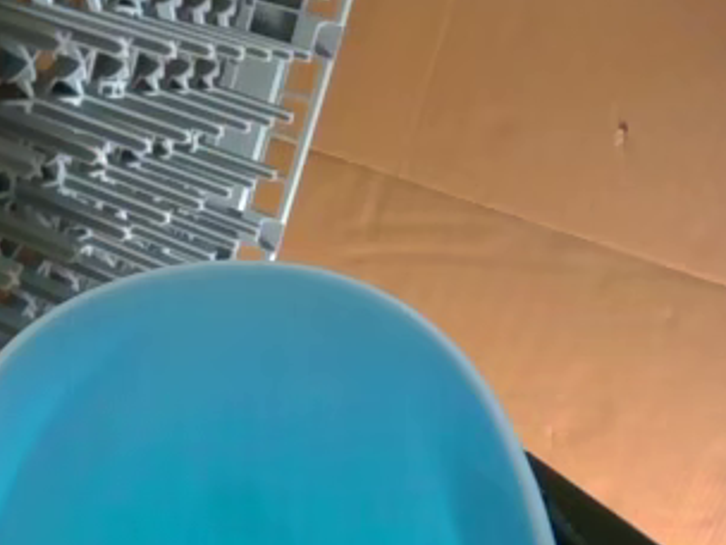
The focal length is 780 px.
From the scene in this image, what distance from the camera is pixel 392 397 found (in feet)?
0.294

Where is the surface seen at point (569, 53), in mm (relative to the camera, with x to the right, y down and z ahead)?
(201, -220, 813)

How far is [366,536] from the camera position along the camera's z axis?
3.42 inches

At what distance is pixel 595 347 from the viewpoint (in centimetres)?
87.5

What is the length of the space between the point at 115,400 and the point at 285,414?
19 millimetres

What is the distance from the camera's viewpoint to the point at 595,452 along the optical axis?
0.896 m

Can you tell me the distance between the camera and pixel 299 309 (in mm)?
90

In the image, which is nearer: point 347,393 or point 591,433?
point 347,393

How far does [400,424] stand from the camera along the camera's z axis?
8.9cm

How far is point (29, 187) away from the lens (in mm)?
423

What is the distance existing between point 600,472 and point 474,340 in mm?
187

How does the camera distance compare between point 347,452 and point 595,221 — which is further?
point 595,221

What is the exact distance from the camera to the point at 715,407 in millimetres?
867

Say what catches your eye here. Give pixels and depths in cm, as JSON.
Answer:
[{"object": "rack", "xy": [115, 96], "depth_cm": 48.6}]

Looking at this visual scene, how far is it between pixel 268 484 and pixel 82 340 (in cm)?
2.6

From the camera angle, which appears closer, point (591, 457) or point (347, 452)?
point (347, 452)

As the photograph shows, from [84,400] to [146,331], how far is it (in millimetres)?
10

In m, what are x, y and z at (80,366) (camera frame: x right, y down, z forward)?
(-0.032, 0.011, 0.083)
